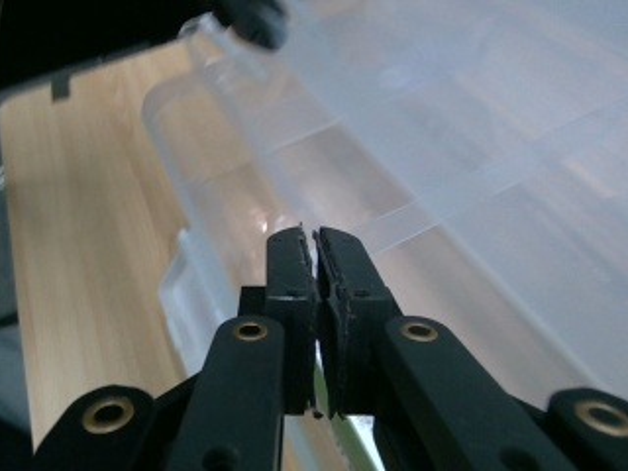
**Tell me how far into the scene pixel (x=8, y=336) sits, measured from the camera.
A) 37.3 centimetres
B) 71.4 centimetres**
A)

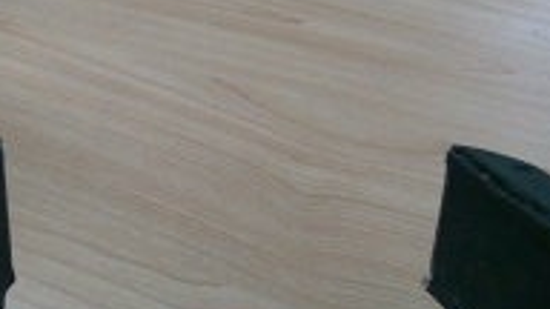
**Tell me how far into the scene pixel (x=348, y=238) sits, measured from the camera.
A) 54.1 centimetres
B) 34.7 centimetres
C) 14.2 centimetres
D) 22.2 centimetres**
D)

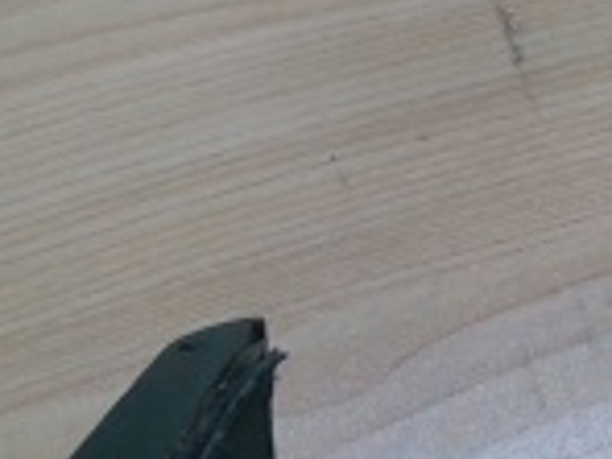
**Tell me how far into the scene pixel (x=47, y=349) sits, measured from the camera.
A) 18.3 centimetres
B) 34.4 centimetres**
A)

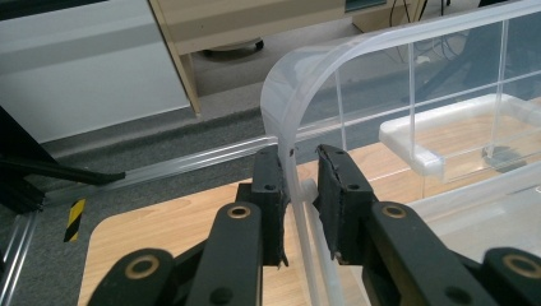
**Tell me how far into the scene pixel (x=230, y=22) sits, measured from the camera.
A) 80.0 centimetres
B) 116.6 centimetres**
B)

